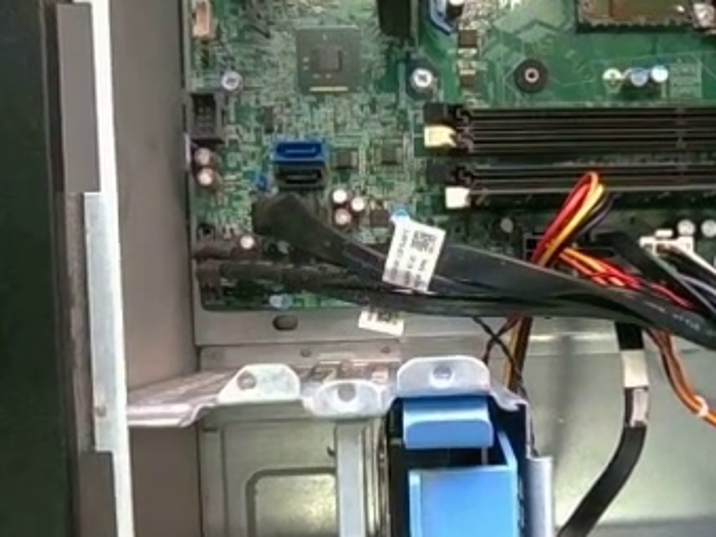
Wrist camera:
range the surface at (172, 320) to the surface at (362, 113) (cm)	9.7
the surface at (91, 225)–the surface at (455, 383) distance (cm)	6.9
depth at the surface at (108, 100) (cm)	15.1
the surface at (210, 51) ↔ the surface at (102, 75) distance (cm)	15.9
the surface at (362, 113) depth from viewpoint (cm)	30.1
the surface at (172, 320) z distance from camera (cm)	27.4
